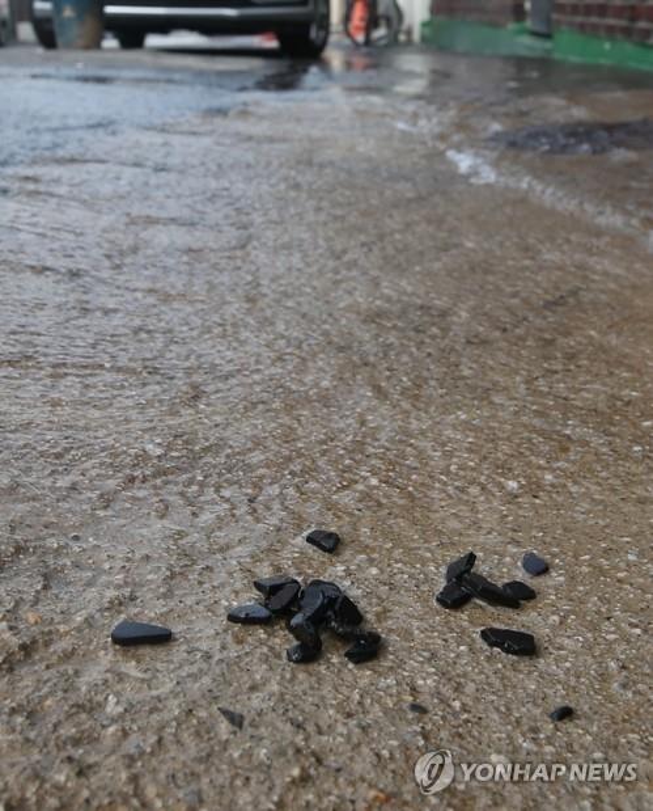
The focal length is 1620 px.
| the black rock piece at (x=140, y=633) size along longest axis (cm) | 2.0 |
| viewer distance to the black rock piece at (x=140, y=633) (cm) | 53.7 |
